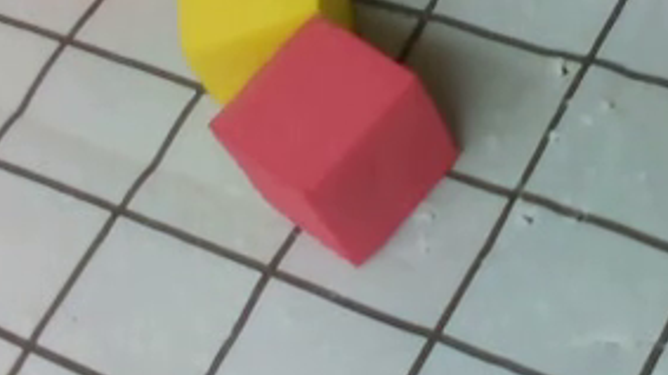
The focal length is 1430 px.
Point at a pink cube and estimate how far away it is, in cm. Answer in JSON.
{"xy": [336, 133], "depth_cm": 30.3}
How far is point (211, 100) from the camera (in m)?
0.364
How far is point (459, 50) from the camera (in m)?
0.352
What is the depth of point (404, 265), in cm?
32.6
